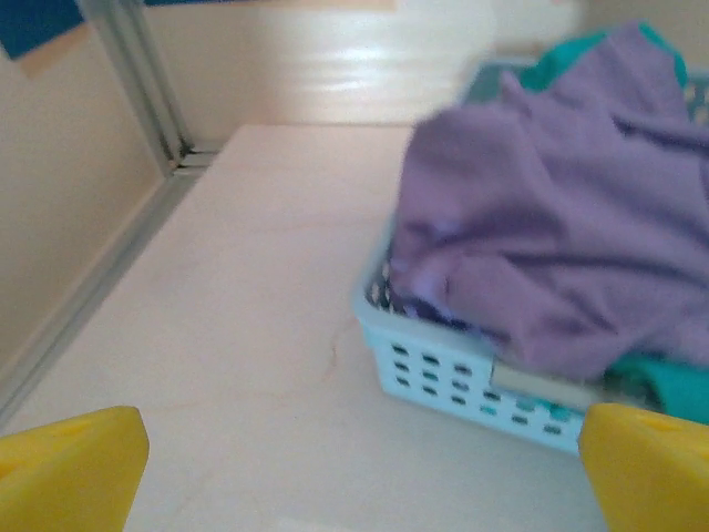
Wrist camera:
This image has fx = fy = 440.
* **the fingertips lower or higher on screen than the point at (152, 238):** lower
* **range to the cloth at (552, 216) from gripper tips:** 11.7 centimetres
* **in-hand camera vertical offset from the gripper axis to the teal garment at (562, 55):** up by 7.3 centimetres
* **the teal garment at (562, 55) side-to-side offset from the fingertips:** right by 15.4 centimetres
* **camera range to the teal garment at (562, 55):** 32.9 centimetres
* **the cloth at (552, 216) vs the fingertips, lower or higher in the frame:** higher
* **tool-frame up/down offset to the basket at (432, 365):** down by 5.3 centimetres
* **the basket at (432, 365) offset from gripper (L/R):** right by 3.3 centimetres
